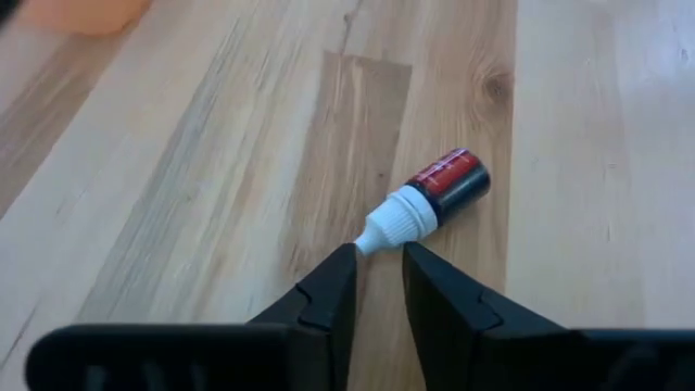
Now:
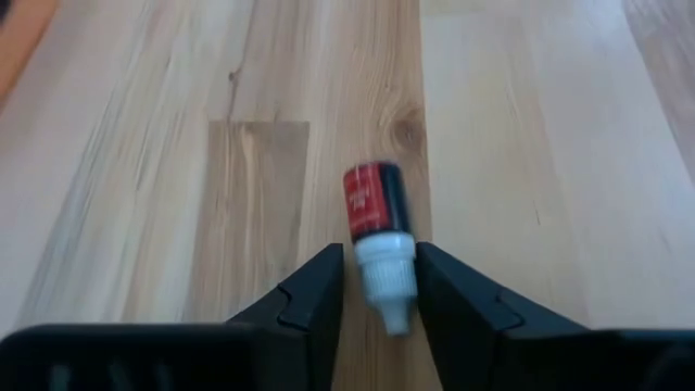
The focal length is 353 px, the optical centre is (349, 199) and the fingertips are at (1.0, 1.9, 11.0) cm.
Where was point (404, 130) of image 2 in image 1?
[494, 87]
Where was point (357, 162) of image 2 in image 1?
[452, 105]
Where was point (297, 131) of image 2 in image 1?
[400, 71]
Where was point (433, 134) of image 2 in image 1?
[520, 94]
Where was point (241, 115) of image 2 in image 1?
[353, 50]
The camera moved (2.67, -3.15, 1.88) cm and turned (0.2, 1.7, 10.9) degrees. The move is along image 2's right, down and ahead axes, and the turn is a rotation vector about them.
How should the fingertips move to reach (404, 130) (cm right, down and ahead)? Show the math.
Match in image 1: (494, 87)
Lens distortion: small
With the camera's turn undone = (494, 87) rotated by (-0.2, -1.7, -10.9) degrees = (459, 65)
Disparity in y = 65 - 130 = -65 px
Pixels from centre = 65 - 199 = -134 px
Depth = (focal length · move down - pixels from centre · move ahead) / disparity = (353 · (-3.15) - (-134) · 1.88) / (-65) = (-1111.95 - (-251.92)) / (-65) = -860.03 / (-65) = 13.2 cm
Right of the camera = (x - centre x) · depth / focal length = (404 - 349) · 13.2 / 353 = 2.1 cm
Down from the camera = (y - centre y) · depth / focal length = (130 - 199) · 13.2 / 353 = -2.6 cm
From the fingertips = (right, down, depth) - fingertips = (2.1, -2.6, 13.2) - (1.0, 1.9, 11.0) = (1.1, -4.5, 2.2) cm
Is that point where the fingertips would close? no
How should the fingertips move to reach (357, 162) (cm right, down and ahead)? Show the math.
Match in image 1: (452, 105)
Lens distortion: small
With the camera's turn undone = (452, 105) rotated by (-0.2, -1.7, -10.9) degrees = (421, 90)
Disparity in y = 90 - 162 = -72 px
Pixels from centre = 90 - 199 = -109 px
Depth = (focal length · move down - pixels from centre · move ahead) / disparity = (353 · (-3.15) - (-109) · 1.88) / (-72) = (-1111.95 - (-204.92)) / (-72) = -907.03 / (-72) = 12.6 cm
Right of the camera = (x - centre x) · depth / focal length = (357 - 349) · 12.6 / 353 = 0.3 cm
Down from the camera = (y - centre y) · depth / focal length = (162 - 199) · 12.6 / 353 = -1.3 cm
From the fingertips = (right, down, depth) - fingertips = (0.3, -1.3, 12.6) - (1.0, 1.9, 11.0) = (-0.7, -3.2, 1.6) cm
Is that point where the fingertips would close? no
